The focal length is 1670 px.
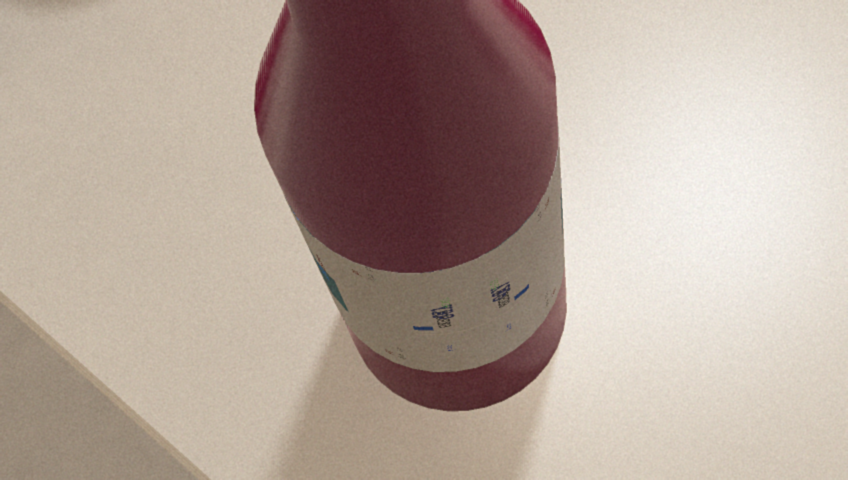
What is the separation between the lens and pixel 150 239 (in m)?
0.474

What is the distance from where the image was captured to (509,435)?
445 mm

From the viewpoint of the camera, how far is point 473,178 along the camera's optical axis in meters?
0.312

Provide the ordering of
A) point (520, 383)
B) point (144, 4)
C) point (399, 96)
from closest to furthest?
point (399, 96) < point (520, 383) < point (144, 4)

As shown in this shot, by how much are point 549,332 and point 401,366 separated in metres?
0.041

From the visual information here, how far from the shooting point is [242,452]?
45.0 cm

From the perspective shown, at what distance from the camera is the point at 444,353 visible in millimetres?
396

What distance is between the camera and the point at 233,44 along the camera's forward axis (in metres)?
0.493

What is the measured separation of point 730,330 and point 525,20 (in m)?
0.157

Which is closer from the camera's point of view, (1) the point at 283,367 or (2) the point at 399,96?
(2) the point at 399,96

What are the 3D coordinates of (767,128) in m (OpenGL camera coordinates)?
(0.096, 0.031, -0.468)

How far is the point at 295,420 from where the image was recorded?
1.483 feet

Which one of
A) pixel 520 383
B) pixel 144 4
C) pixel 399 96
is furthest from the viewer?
pixel 144 4

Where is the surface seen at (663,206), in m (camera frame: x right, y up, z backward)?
(0.066, 0.009, -0.463)

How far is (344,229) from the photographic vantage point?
0.324 m

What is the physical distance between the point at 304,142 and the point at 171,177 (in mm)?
178

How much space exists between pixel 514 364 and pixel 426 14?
0.543 feet

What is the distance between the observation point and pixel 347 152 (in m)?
0.304

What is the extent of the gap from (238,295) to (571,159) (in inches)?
3.97

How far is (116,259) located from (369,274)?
5.79 inches

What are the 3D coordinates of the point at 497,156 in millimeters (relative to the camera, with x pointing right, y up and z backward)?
(14, 16, -313)

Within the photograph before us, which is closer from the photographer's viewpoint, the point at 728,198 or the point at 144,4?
the point at 728,198
